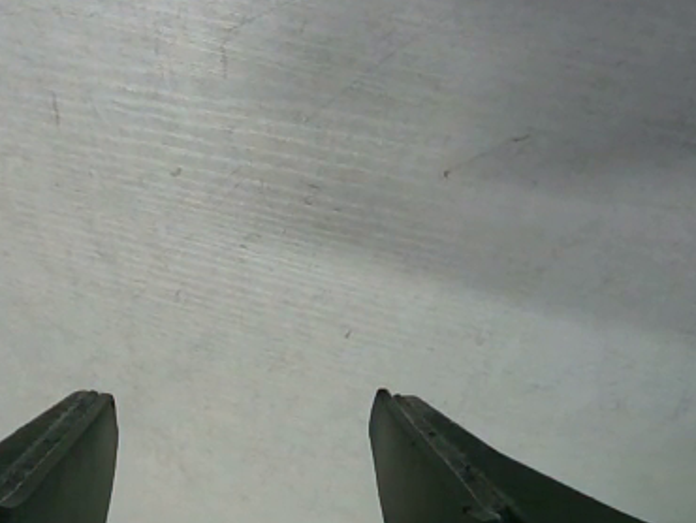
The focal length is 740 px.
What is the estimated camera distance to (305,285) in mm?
217

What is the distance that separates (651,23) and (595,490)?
0.535ft

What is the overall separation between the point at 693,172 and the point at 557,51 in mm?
40

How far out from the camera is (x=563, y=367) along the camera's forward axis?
0.216 meters

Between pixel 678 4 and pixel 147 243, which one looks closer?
pixel 678 4

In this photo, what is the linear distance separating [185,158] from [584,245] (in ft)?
0.332

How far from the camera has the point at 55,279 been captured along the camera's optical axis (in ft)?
0.794

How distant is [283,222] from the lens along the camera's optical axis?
201mm

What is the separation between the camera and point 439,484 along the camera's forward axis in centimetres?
9.8

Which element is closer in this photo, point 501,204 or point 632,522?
point 632,522

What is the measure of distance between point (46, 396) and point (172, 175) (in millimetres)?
154

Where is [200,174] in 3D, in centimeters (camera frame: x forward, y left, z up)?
(19.5, 3.9, 2.3)

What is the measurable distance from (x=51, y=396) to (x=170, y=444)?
0.180 ft

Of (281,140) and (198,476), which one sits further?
(198,476)

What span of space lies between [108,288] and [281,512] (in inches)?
5.61

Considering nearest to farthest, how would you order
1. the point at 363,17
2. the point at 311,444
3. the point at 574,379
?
the point at 363,17
the point at 574,379
the point at 311,444

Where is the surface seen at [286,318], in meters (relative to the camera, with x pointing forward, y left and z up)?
(0.229, 0.019, -0.018)

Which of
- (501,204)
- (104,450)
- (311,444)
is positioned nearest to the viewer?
(104,450)

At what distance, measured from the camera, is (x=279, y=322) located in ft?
0.759

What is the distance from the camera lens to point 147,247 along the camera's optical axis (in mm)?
220

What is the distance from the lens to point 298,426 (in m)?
0.270

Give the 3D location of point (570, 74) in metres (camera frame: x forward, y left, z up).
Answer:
(0.156, -0.043, 0.037)

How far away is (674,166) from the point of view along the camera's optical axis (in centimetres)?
16.6
